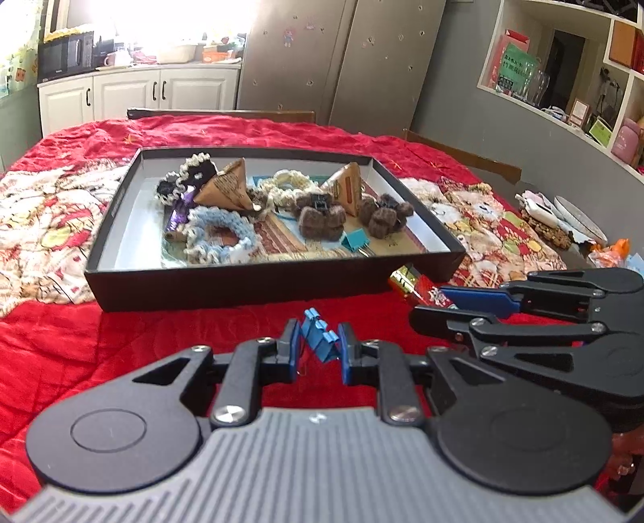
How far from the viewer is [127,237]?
23.8 cm

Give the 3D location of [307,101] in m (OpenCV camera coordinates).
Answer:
(-0.056, -0.735, 1.293)

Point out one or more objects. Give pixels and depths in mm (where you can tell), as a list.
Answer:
- lighter (414, 287): 183 mm
- orange wrapper (618, 246)
- small blue binder clip (322, 343): 137 mm
- plate (580, 217)
- teal binder clip (356, 240): 287 mm
- shallow black box (273, 283): 210 mm

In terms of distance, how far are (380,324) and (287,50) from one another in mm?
1326

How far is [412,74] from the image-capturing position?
50.99 inches

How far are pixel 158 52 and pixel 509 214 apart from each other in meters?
1.875

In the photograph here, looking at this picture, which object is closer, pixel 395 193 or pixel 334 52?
pixel 395 193

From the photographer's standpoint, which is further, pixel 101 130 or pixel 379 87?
pixel 379 87

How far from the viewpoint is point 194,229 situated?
229 mm

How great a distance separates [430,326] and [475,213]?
13.73 inches

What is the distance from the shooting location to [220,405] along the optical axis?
0.063 metres

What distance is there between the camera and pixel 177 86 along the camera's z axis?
135.9 cm

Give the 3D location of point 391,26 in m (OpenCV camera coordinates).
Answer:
(0.352, -1.110, 1.106)

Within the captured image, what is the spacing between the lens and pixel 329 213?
27.8 centimetres

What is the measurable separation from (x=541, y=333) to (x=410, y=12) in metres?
1.600

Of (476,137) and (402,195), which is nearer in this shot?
(402,195)

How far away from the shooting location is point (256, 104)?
125.6cm

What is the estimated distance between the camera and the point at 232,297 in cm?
20.6
